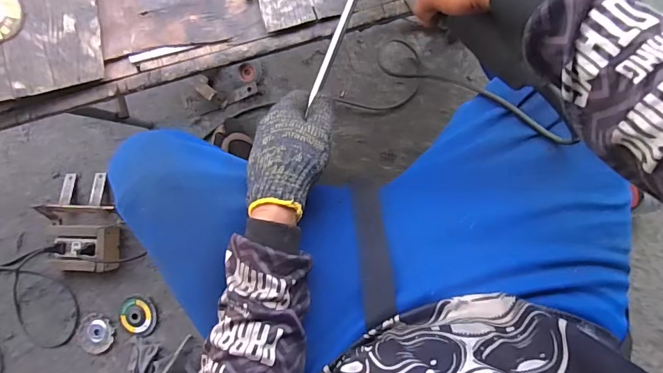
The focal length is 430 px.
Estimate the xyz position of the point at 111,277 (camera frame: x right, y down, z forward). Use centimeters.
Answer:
(-48.8, 20.0, 95.3)

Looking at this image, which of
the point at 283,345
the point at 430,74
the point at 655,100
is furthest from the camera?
the point at 430,74

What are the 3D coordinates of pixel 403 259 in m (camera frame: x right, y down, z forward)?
(0.072, 0.073, 0.446)

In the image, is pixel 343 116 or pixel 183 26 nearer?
pixel 183 26

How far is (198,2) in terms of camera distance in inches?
21.24

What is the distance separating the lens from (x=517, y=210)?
44.3 centimetres

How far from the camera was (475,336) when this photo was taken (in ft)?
1.153

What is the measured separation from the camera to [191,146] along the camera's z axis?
458 millimetres

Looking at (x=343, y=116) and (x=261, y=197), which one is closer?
(x=261, y=197)

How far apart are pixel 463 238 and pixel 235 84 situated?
64.3cm

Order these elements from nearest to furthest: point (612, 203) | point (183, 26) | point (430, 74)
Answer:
point (612, 203)
point (183, 26)
point (430, 74)

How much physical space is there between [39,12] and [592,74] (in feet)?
1.969

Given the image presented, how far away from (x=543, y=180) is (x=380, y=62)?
0.520 metres

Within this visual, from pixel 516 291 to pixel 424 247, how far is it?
9.2 centimetres

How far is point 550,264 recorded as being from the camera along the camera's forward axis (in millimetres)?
417

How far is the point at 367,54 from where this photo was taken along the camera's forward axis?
919mm

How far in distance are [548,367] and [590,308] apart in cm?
14.3

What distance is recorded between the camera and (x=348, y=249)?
455 millimetres

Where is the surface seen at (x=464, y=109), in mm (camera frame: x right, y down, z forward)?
(161, -94, 531)

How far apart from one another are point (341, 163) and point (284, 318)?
581 millimetres

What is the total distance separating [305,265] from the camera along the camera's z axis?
16.06 inches

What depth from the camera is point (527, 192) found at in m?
0.447

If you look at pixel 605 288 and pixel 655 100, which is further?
pixel 605 288
